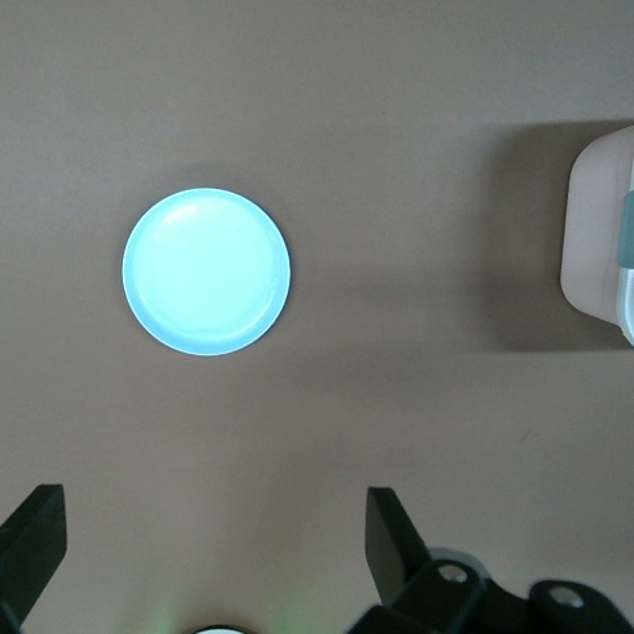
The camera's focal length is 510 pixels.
Left/right offset of the blue plate at pixel <206, 260> with respect to the end effector? No need to be exact.

Left by 0.04 m

How much does the wrist need to advance for the fingertips to be even with the blue plate at pixel <206, 260>? No need to be exact.

0.43 m

